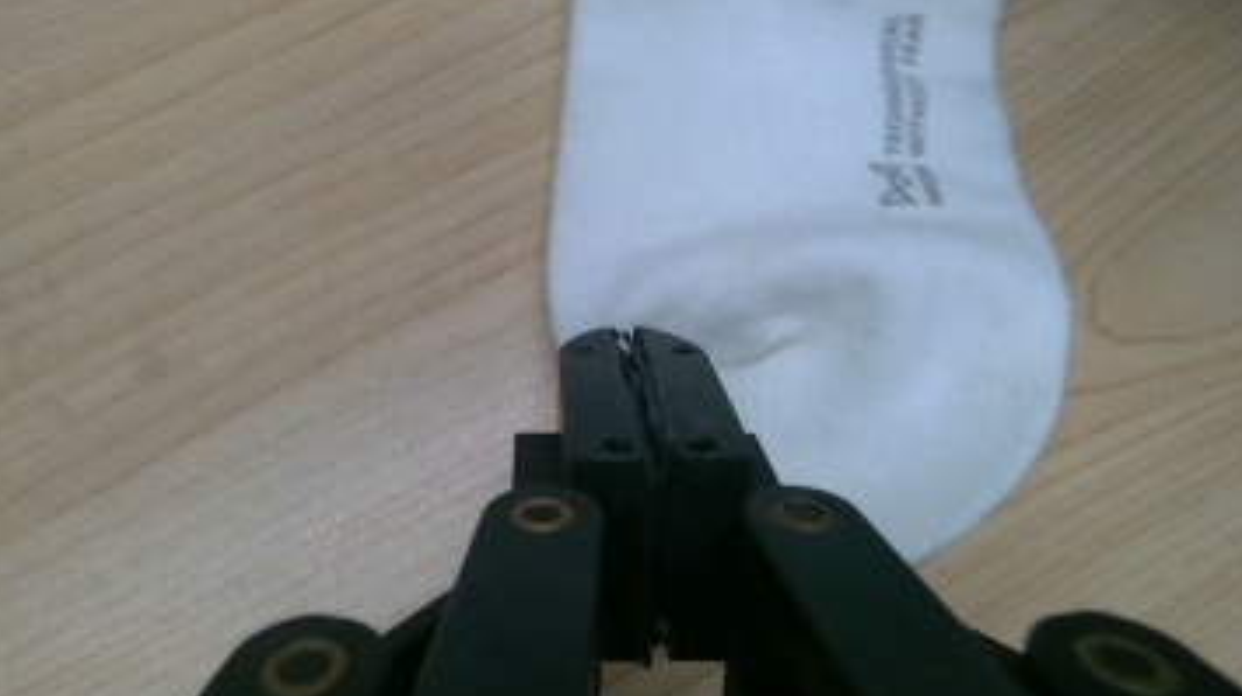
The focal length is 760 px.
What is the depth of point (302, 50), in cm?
15.0
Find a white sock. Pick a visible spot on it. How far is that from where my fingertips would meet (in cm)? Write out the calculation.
Where the fingertips would meet: at (610, 400), depth ~ 11.4 cm
White sock: at (795, 222), depth ~ 11.9 cm
Forward = object depth - fingertip depth = 11.9 - 11.4 = 0.5 cm
Right of the fingertips ~ 3.0 cm
Down from the fingertips ~ -2.8 cm
Total distance = sqrt(forward**2 + right**2 + down**2) = sqrt(0.5**2 + 3.0**2 + (-2.8)**2) = 4.1 cm
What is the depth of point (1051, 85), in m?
0.143
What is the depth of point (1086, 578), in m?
0.115
